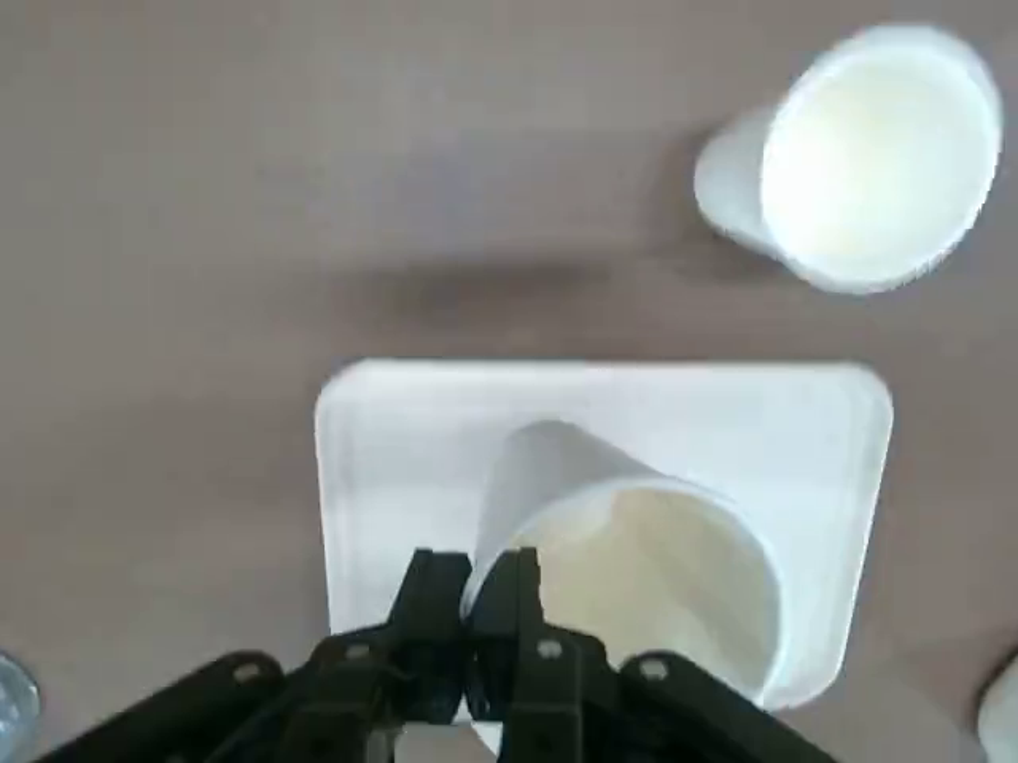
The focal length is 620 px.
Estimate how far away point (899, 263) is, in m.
0.211
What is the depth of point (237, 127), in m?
0.281
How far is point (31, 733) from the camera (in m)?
0.362
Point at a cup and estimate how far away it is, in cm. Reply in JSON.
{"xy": [853, 182], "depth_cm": 25.8}
